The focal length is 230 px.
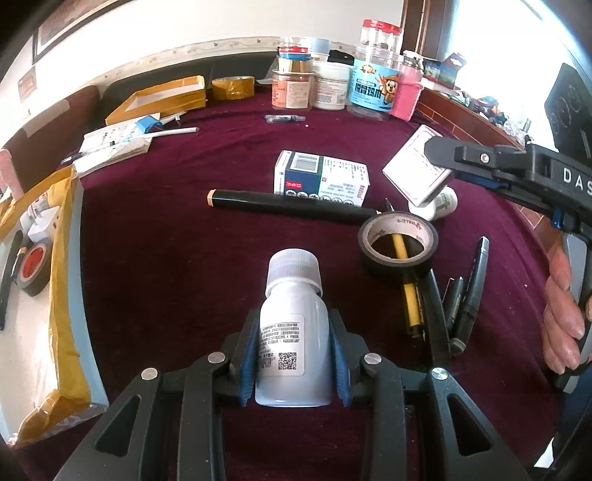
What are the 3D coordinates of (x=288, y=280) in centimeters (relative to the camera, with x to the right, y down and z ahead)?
(-0.2, 1.2, 10.9)

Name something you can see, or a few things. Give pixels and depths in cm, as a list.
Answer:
- maroon tablecloth (155, 266): 14.4 cm
- white plastic ribbed-cap bottle (292, 333): 8.8 cm

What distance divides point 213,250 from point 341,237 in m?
0.098

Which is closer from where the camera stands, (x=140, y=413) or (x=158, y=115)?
(x=140, y=413)

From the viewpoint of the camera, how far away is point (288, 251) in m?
0.121

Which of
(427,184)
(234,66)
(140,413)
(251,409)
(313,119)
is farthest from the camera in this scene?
(234,66)

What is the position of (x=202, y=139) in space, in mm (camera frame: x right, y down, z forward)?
(-128, -165, 275)

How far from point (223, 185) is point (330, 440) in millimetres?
220

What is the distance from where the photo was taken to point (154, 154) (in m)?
0.251

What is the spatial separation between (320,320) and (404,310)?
0.076 meters

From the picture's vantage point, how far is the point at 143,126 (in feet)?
0.924

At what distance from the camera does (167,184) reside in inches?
8.11

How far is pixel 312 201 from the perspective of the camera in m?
0.180

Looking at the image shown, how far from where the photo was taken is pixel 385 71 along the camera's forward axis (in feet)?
0.989

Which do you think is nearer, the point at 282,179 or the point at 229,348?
the point at 229,348

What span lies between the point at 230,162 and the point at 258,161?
32 millimetres

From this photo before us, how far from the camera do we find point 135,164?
0.773 ft

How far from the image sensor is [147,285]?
134 millimetres
